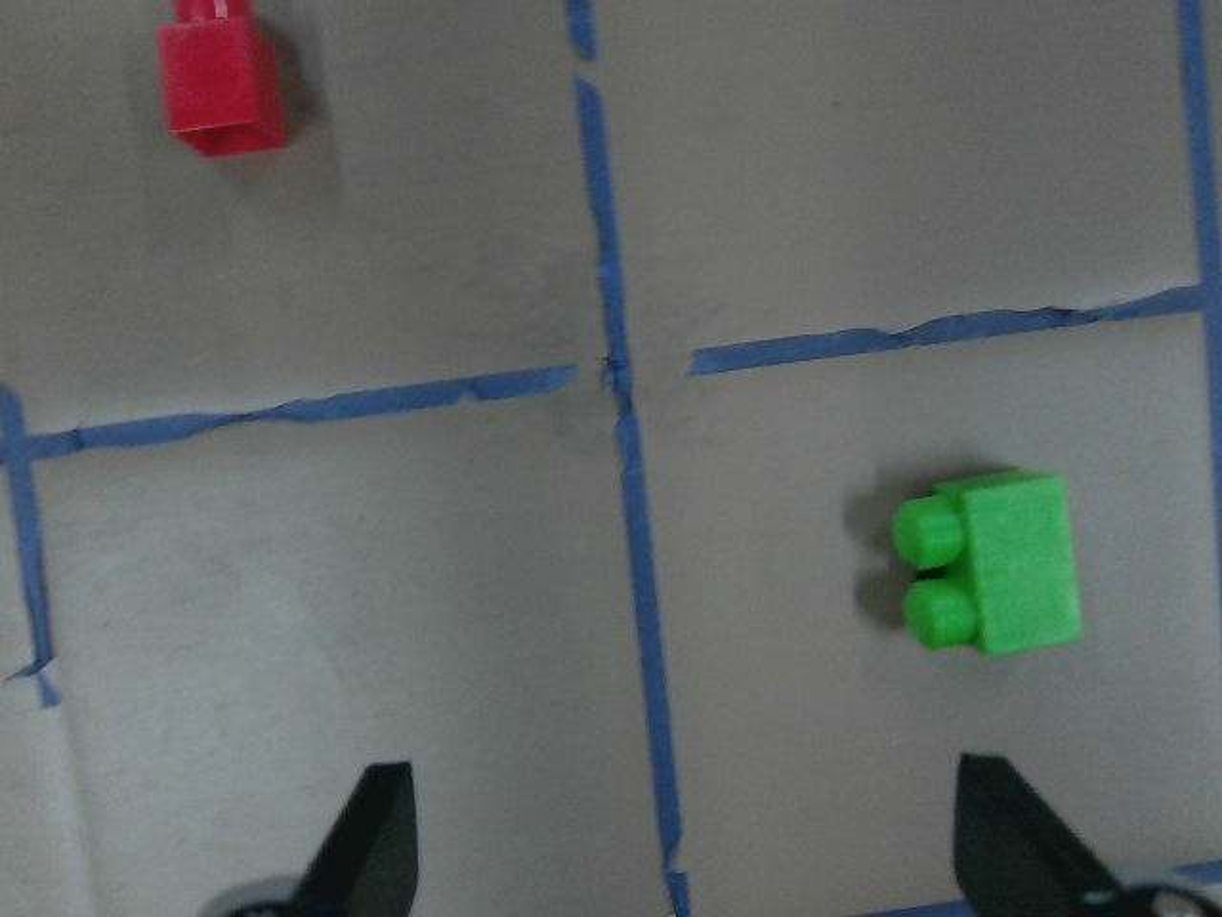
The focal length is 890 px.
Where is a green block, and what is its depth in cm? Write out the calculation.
Location: (990, 539)
Endpoints: (922, 575), (1071, 553)
Span in the image = √((1071 − 922)² + (575 − 553)²) = 151 px
Actual span ≈ 5.5 cm
Depth = focal length × actual span ÷ span in the image = 890 × 5.5 ÷ 151 = 32.4 cm
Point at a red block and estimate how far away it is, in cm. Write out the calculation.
Location: (218, 65)
Endpoints: (163, 82), (274, 68)
Span in the image = √((274 − 163)² + (82 − 68)²) = 112 px
Actual span ≈ 3.9 cm
Depth = focal length × actual span ÷ span in the image = 890 × 3.9 ÷ 112 = 31.0 cm
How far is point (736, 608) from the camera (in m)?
0.359
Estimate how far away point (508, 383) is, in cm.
35.0
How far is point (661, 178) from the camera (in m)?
0.345
